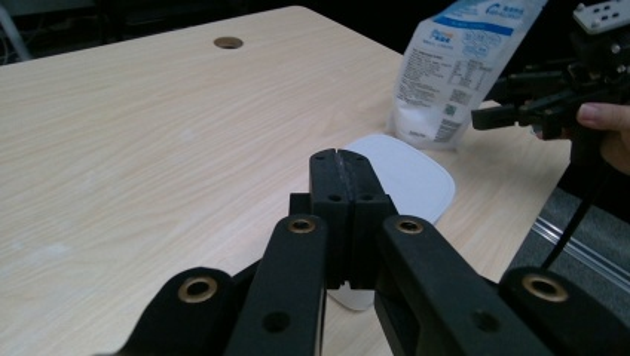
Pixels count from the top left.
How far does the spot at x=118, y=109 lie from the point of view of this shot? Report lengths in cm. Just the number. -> 39.0
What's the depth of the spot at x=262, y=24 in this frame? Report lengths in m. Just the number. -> 0.616
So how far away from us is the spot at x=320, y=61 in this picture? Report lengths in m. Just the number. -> 0.543
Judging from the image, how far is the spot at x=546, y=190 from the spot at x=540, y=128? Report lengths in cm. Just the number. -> 10.2
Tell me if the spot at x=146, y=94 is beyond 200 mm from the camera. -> Yep
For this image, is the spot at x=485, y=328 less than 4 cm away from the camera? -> Nope
